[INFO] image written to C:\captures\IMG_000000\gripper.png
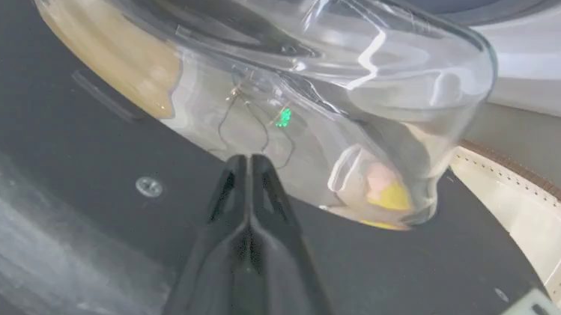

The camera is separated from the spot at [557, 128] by five hundred thirty millimetres.
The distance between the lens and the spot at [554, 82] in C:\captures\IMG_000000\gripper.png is three hundred forty-one millimetres.
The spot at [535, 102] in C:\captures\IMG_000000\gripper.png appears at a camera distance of four hundred sixty-two millimetres.
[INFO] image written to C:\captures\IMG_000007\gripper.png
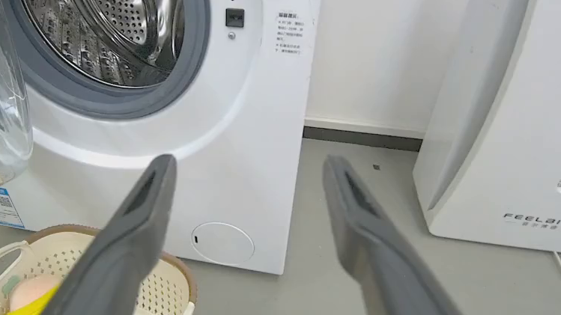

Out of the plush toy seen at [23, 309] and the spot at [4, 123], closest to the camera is the spot at [4, 123].
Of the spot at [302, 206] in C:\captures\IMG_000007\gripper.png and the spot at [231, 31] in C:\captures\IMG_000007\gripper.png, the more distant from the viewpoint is the spot at [302, 206] in C:\captures\IMG_000007\gripper.png.
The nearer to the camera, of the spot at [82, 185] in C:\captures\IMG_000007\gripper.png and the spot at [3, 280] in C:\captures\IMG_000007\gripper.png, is the spot at [3, 280] in C:\captures\IMG_000007\gripper.png.
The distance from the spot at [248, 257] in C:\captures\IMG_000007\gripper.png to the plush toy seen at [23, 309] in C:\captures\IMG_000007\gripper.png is three hundred fifty-one millimetres.
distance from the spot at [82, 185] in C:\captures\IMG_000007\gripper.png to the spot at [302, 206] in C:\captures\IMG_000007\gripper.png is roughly four hundred eighty millimetres
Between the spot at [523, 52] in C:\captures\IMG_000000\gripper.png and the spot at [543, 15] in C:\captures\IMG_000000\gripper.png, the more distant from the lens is the spot at [523, 52] in C:\captures\IMG_000000\gripper.png.
